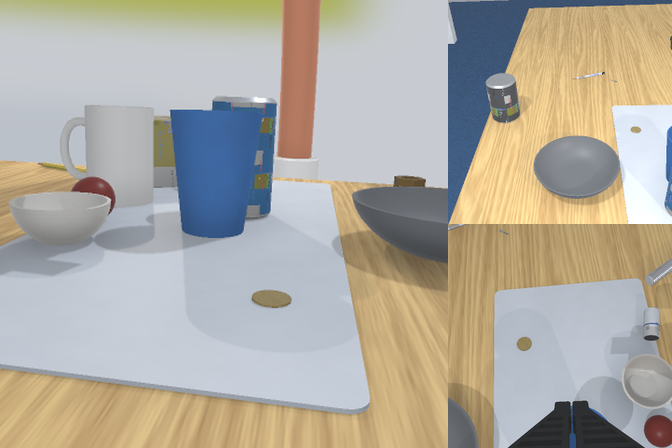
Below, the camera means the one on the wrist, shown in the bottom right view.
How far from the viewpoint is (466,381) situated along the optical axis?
383mm

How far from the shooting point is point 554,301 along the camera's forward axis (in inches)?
16.79

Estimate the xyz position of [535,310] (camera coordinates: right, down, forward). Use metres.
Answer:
(-0.043, -0.045, 0.422)

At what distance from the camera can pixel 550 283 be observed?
1.454ft

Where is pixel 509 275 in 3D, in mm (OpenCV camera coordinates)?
(-94, -112, 454)

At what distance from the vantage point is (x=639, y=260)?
454 mm

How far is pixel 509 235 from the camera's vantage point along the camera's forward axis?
1.606 ft

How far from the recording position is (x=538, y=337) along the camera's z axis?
0.403 m

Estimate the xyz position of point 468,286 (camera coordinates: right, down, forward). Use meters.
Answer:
(-0.167, -0.091, 0.449)

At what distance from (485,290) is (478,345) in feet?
0.348

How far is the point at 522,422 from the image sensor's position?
0.353 metres

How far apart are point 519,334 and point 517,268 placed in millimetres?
137

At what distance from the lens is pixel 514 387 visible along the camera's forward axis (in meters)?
0.373

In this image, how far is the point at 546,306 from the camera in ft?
1.389
